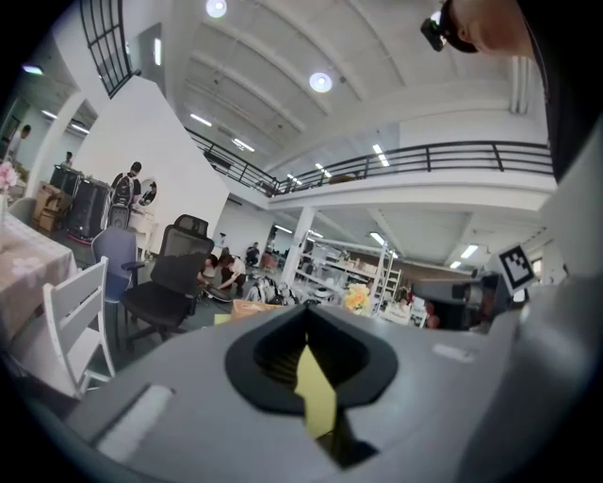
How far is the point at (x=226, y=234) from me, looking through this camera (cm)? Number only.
535.9
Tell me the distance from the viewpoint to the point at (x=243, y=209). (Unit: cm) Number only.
568.9
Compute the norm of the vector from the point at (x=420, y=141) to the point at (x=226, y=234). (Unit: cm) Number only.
683.2
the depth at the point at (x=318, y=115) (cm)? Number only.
467.6
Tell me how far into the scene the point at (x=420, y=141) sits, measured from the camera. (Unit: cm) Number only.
230.1
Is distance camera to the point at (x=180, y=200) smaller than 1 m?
nope
